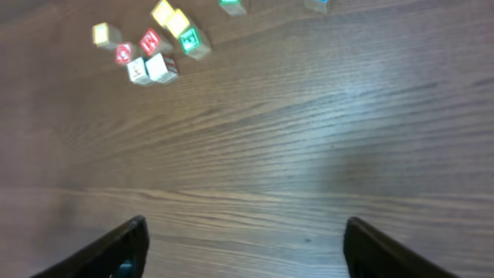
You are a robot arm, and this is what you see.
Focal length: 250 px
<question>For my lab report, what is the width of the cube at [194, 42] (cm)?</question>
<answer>Around 3.8 centimetres.</answer>
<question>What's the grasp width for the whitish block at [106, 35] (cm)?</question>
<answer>Around 4.4 centimetres.</answer>
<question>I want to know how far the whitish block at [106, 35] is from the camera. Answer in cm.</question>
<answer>Around 40.2 centimetres.</answer>
